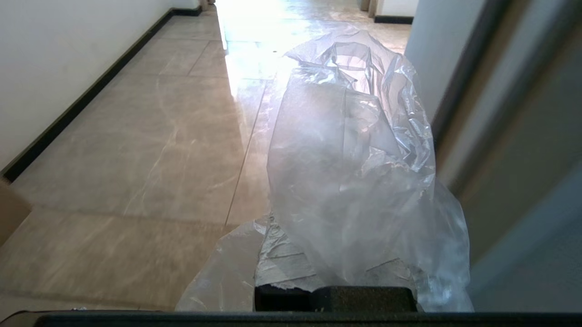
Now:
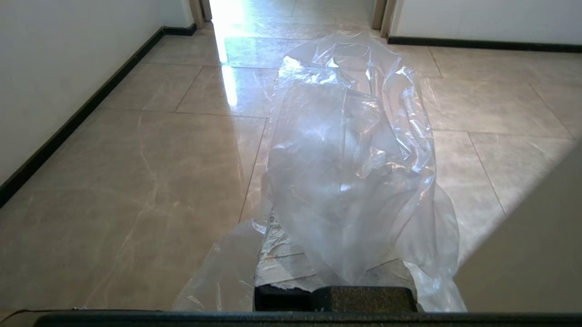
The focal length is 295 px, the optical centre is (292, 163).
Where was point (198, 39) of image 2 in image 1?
[203, 19]
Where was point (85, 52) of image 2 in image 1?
[110, 23]
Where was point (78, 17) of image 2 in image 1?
out of view
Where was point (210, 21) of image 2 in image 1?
[213, 4]
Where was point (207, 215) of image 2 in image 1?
[219, 149]
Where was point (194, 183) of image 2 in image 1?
[207, 127]
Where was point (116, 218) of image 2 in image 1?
[144, 151]
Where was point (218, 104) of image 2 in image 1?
[224, 70]
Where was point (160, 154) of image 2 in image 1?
[177, 106]
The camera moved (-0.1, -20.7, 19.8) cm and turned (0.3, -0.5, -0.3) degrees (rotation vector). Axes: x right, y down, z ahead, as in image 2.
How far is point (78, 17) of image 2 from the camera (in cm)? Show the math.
Same point in image 1: out of view, so can't triangulate
Depth ≈ 114.7 cm
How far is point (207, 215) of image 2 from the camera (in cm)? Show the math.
Same point in image 1: (219, 149)
Lens distortion: small
Without the rotation = (219, 149) rotated by (-0.3, 0.5, 0.3) degrees = (222, 150)
Parallax in y = 150 − 215 = -65 px
Pixels from centre = 150 − 163 = -13 px
Depth = (focal length × move down − pixels from centre × move ahead) / parallax = (295 × (-20.7) − (-13) × 19.8) / (-65) = (-6106.5 − (-257.4)) / (-65) = -5849.1 / (-65) = 90.0 cm
